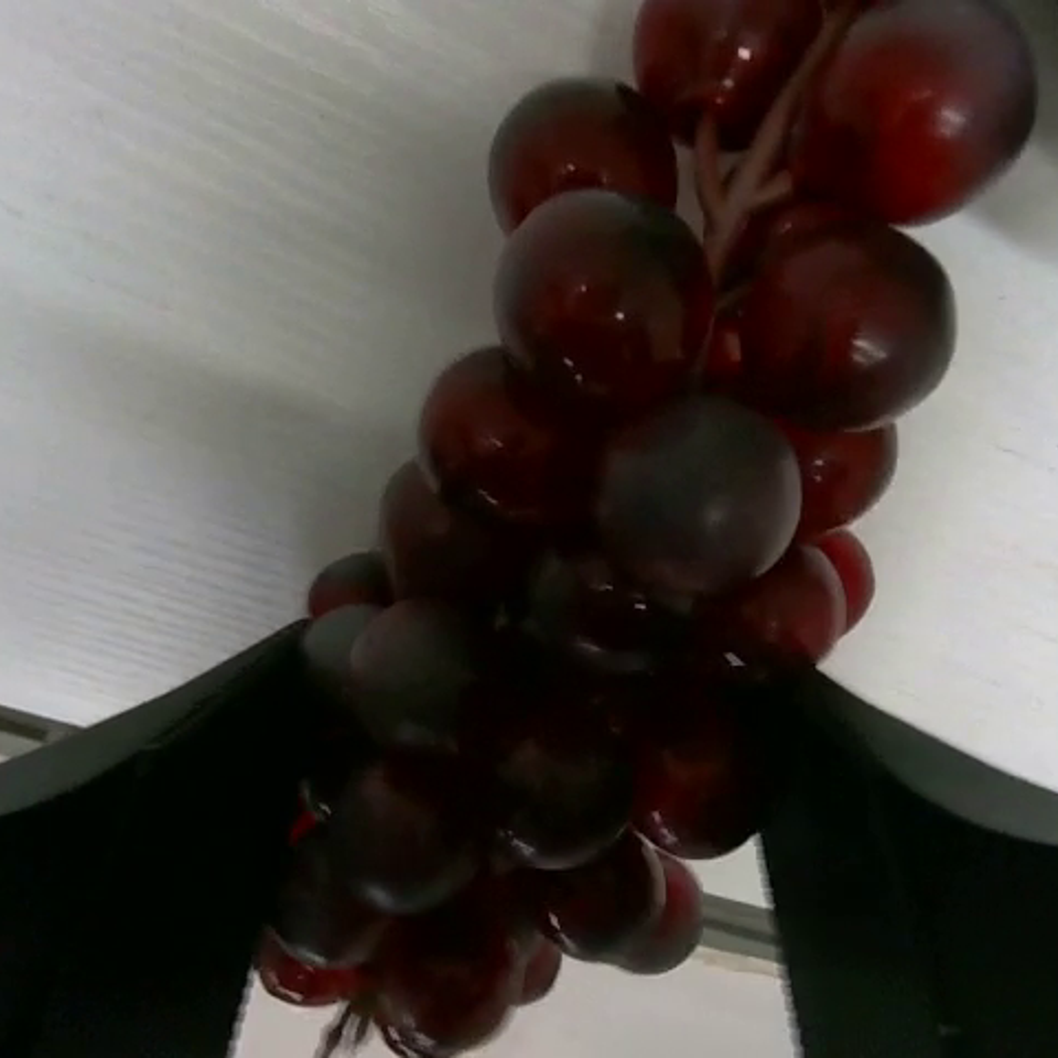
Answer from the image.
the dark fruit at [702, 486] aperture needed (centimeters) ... 2.2
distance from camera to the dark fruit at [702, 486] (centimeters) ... 8.7
